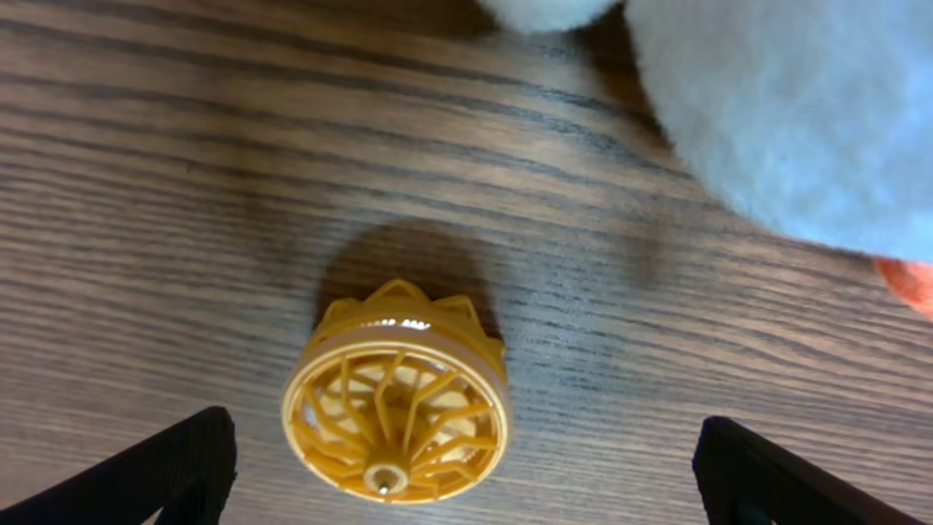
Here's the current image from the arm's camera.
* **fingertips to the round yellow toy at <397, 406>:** Left by 14 mm; up by 3 mm; forward by 4 mm.
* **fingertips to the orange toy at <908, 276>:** Right by 79 mm; up by 34 mm; forward by 4 mm.
